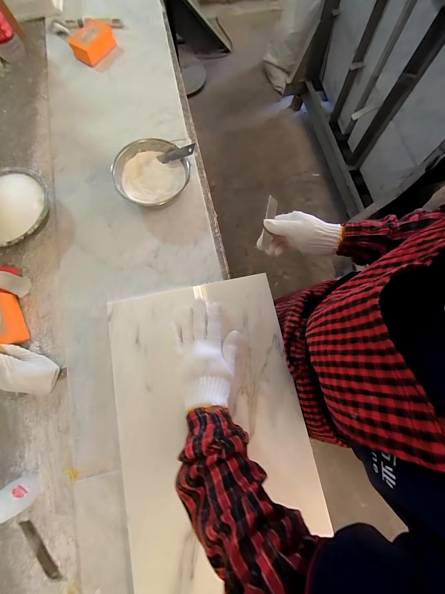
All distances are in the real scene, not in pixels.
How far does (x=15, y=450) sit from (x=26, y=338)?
0.598ft

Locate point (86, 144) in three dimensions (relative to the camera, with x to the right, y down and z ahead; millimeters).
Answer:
(-304, -341, 468)

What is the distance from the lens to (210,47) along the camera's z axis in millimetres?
1558

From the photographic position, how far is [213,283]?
1.324 feet

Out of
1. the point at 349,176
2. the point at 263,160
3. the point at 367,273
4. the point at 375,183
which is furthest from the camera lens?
the point at 263,160

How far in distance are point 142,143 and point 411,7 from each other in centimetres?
110.9

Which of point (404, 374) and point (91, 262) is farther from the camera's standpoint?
point (91, 262)

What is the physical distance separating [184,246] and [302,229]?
0.735 feet

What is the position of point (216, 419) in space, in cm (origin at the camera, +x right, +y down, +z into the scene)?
(-0.9, 16.5, 29.1)

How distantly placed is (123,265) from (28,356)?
22.4cm

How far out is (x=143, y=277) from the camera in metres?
0.410

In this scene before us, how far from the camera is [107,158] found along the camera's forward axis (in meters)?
0.457

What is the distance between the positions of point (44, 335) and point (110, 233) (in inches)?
8.93

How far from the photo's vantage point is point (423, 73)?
77.3 centimetres

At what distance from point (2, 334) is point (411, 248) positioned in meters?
0.591

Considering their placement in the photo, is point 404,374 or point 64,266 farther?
point 64,266

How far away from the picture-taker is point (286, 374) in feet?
1.249

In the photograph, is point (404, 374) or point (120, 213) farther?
point (120, 213)

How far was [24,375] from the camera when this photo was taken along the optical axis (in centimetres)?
33.8

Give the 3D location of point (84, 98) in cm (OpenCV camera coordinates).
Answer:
(-33.0, -47.1, 49.7)

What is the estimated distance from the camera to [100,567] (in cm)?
31.9

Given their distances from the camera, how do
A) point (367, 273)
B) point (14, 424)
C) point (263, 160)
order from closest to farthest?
1. point (367, 273)
2. point (14, 424)
3. point (263, 160)

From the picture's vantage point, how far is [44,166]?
46.2 centimetres
